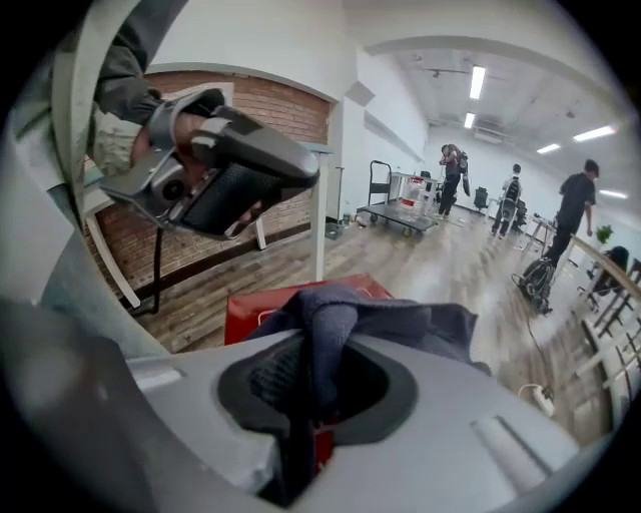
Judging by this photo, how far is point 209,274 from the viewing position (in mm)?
1000

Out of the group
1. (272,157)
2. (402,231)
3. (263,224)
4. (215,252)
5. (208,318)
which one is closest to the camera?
(272,157)

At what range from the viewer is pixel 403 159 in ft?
10.559

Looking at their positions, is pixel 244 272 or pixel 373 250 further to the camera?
pixel 373 250

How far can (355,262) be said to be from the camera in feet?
3.940

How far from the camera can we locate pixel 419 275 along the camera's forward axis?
41.76 inches

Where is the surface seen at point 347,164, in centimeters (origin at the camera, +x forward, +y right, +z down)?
(156.2, 29.1, -104.9)

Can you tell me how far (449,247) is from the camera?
4.914ft

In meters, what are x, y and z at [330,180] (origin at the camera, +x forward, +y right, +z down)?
(1.685, 0.101, -0.900)

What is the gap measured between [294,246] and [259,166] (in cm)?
130.1

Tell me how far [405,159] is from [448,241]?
298.1cm

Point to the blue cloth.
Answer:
(336, 321)

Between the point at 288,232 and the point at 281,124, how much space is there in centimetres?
102.8

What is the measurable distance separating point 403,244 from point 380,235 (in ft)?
0.927

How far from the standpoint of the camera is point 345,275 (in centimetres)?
105.6

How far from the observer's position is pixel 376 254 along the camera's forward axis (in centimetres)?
130.2

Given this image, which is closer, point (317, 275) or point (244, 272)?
point (317, 275)

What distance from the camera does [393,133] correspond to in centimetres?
228.9
